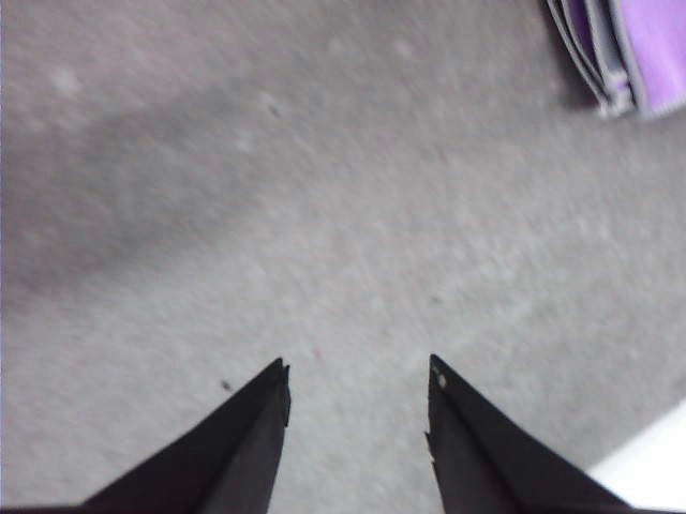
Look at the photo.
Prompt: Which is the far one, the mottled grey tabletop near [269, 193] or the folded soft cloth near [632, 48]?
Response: folded soft cloth

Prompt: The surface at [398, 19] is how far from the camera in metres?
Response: 0.239

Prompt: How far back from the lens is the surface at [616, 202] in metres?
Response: 0.295

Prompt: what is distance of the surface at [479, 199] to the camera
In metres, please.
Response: 0.263

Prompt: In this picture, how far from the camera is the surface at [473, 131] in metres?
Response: 0.258

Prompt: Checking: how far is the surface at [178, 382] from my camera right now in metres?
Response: 0.217

